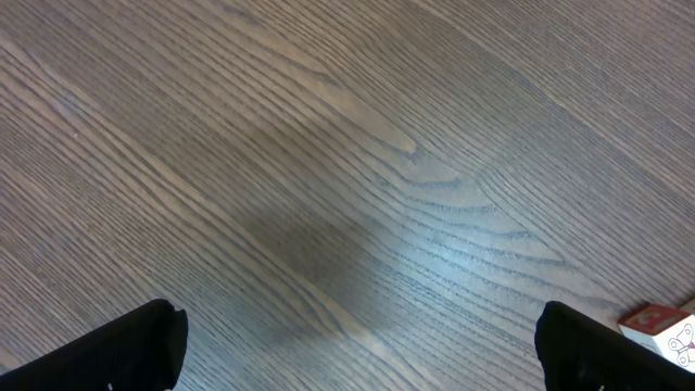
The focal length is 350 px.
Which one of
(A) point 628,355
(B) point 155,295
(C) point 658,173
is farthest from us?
(C) point 658,173

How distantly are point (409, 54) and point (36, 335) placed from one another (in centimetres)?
32.1

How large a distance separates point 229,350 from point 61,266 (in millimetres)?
128

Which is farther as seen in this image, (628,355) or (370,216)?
(370,216)

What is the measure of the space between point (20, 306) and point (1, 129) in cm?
12.3

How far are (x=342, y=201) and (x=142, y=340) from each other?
173 millimetres

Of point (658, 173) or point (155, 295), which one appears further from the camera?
point (658, 173)

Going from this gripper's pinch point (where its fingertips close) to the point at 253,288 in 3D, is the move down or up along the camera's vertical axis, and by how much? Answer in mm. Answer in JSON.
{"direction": "down", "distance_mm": 29}

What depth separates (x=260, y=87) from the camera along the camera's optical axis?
9.98 inches

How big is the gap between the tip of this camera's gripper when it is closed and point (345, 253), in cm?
15.0

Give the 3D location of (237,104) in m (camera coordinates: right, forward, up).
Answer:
(-0.080, 0.252, 0.065)

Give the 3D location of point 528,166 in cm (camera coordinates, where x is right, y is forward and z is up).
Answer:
(13.0, 25.5, 2.1)

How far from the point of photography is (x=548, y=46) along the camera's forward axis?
26.3 centimetres

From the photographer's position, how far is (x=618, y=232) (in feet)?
0.829

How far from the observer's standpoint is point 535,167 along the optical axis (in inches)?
10.03

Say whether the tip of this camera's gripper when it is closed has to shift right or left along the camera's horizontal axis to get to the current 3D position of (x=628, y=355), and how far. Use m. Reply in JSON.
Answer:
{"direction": "right", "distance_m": 0.053}

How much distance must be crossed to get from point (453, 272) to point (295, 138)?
145mm

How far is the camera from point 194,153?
247mm

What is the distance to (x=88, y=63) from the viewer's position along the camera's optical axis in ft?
0.822

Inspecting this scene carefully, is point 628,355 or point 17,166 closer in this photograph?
point 628,355

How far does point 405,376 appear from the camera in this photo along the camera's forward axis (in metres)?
0.239

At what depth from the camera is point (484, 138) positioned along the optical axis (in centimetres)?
25.6

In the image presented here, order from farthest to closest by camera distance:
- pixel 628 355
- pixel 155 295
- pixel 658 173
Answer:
pixel 658 173
pixel 155 295
pixel 628 355

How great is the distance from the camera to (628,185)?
256 millimetres

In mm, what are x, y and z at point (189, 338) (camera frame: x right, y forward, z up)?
(-108, 236, -96)

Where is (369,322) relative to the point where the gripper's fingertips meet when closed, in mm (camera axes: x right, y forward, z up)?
(15, 146, -53)

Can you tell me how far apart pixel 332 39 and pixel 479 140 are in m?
0.130
